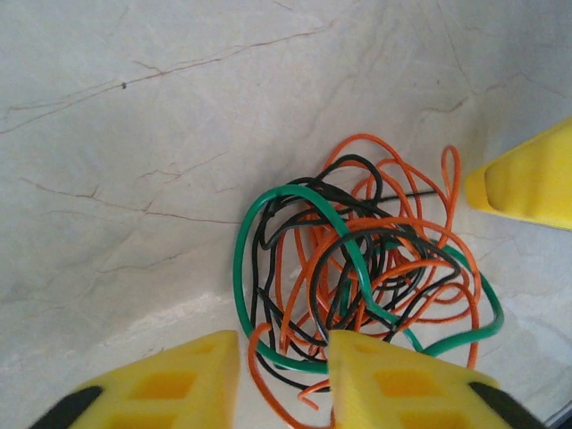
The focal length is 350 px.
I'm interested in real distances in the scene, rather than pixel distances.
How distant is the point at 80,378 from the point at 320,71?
0.12m

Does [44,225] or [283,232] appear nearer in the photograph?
[44,225]

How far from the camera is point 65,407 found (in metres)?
0.06

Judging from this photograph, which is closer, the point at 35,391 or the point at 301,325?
the point at 35,391

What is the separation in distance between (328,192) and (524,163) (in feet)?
0.20

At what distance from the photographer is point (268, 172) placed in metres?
0.12

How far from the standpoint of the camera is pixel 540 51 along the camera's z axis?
0.566 ft

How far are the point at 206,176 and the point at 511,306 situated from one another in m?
0.20

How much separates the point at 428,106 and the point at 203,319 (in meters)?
0.12

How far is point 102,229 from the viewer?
0.10 meters

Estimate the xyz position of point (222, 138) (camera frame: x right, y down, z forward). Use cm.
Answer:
(-1.8, -2.4, 10.9)

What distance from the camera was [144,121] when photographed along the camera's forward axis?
98mm

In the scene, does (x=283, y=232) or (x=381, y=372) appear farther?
(x=283, y=232)

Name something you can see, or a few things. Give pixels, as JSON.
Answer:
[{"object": "cables", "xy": [357, 260]}]

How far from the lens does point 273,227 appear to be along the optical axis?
0.405 ft

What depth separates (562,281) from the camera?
0.23 m

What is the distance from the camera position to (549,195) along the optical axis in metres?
0.10

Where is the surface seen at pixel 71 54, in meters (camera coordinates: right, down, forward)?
(-0.053, -0.041, 0.088)
